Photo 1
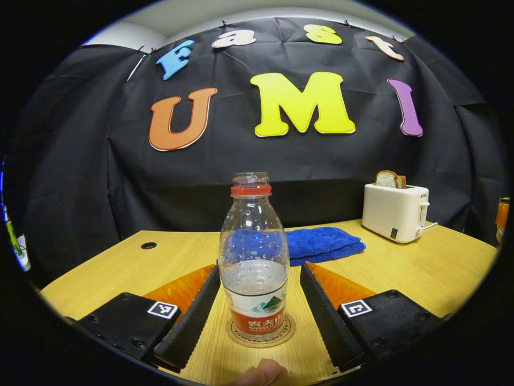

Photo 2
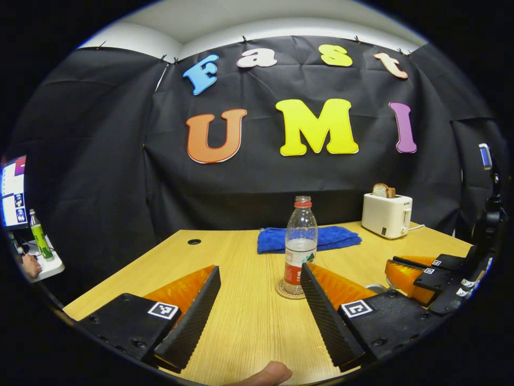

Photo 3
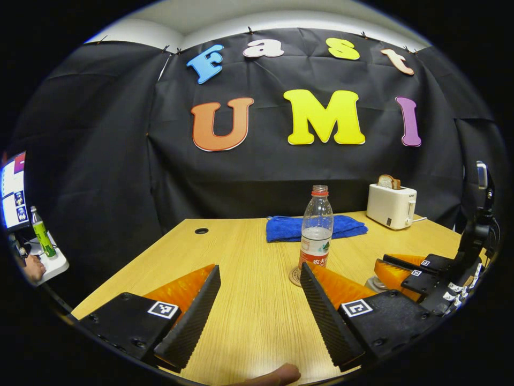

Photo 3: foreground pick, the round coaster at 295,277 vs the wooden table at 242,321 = wooden table
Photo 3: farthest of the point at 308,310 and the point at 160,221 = point at 160,221
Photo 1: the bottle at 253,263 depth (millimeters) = 107
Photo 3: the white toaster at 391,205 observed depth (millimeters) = 463
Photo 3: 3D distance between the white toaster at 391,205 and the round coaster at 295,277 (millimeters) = 447
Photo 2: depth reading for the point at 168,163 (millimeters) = 753
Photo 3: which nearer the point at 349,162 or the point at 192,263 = point at 192,263
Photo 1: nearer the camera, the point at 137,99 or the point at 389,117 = point at 389,117
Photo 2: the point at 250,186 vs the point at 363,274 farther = point at 250,186
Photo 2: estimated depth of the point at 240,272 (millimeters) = 384
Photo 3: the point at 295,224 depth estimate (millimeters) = 560
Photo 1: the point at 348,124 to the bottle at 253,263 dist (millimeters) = 581
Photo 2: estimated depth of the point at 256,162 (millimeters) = 694
